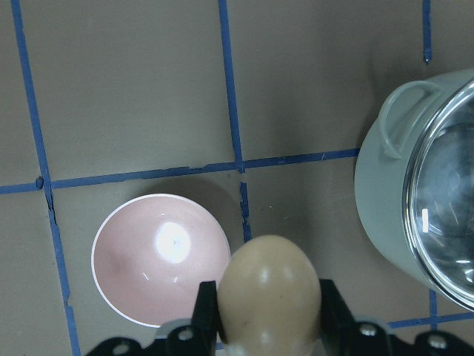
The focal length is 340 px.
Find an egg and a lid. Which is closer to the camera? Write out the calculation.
Egg: at (269, 292), depth ≈ 13.5 cm
Lid: at (438, 205), depth ≈ 40.2 cm
Depths: 13.5 < 40.2
Closer: egg
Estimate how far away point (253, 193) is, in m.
0.430
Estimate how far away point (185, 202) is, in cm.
37.0
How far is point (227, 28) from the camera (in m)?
0.403
